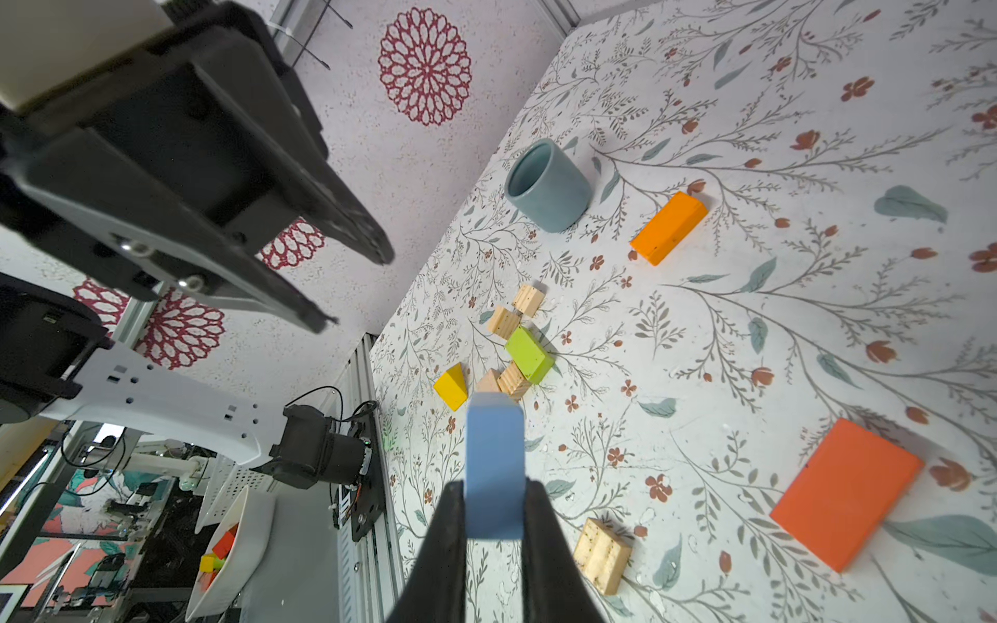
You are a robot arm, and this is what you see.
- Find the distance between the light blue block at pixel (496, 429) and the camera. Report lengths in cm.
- approx. 8.6 cm
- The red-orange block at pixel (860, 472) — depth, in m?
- approx. 0.161 m
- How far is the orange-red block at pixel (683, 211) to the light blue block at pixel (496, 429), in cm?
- approx. 27.7 cm
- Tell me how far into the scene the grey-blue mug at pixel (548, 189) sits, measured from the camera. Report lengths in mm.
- approx. 370 mm
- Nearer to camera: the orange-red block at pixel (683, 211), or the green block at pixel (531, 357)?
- the orange-red block
